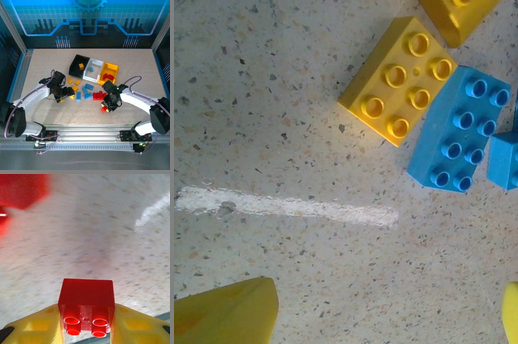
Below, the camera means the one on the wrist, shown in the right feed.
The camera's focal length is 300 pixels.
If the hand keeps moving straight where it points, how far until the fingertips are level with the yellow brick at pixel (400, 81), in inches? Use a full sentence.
The approach-axis offset between the TCP and the yellow brick at pixel (400, 81) is 2.7 in.

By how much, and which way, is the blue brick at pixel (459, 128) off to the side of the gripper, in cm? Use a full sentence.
The left-right offset of the blue brick at pixel (459, 128) with respect to the end effector is 3.5 cm to the right.

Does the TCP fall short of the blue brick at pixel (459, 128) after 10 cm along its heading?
nope

